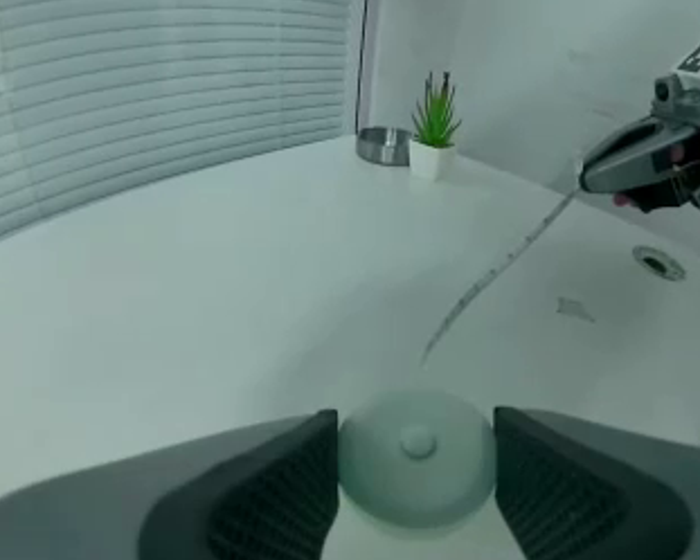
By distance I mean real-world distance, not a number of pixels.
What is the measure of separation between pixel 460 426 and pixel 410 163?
38.5 cm

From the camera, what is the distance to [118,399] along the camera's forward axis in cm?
19.0

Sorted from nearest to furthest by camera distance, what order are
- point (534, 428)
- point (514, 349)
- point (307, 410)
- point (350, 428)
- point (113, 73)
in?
point (534, 428) → point (350, 428) → point (307, 410) → point (514, 349) → point (113, 73)

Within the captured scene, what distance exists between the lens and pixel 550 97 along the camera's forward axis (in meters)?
0.566

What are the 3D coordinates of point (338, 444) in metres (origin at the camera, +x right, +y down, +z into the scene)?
(-0.005, 0.055, 0.109)

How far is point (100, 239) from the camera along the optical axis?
0.315 metres

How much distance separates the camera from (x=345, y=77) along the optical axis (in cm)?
56.9

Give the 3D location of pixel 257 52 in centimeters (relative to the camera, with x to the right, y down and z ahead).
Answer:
(-14.9, -33.3, 44.2)

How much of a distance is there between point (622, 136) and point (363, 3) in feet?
1.590

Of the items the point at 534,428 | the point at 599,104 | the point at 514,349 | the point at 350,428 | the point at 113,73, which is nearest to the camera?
the point at 534,428

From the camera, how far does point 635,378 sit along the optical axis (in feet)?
0.594

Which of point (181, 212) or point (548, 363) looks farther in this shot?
point (181, 212)

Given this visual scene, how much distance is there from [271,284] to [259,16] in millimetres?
414

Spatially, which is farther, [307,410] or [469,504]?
[307,410]

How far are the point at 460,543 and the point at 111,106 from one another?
1.723 feet

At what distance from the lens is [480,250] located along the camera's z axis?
0.976ft

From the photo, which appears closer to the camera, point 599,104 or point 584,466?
point 584,466

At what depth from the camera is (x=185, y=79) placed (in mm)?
398

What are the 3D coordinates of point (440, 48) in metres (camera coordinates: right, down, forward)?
(0.194, -0.539, 0.658)

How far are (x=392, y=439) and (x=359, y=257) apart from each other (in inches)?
7.82

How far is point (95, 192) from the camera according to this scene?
1.293 ft

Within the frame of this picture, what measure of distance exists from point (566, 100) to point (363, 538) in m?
0.769

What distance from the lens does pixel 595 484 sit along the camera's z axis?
0.055 meters
